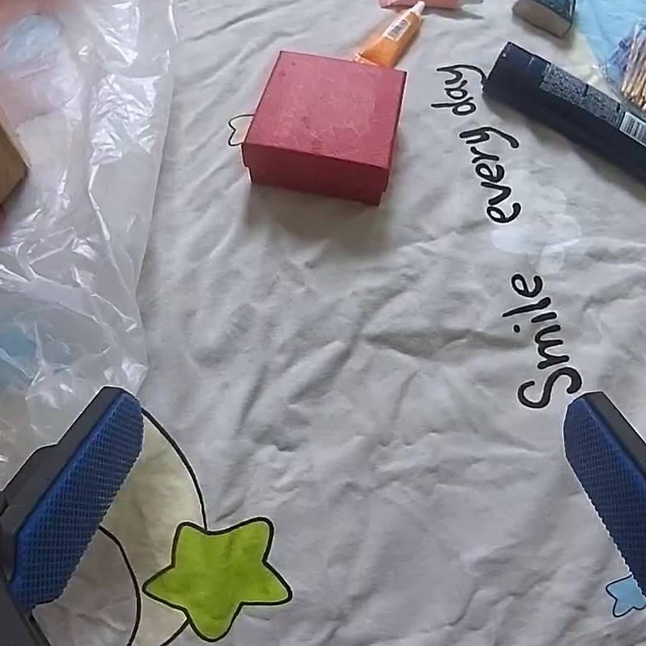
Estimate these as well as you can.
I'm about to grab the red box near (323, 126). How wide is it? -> Just about 6.7cm.
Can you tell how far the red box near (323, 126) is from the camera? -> 23.7cm or so.
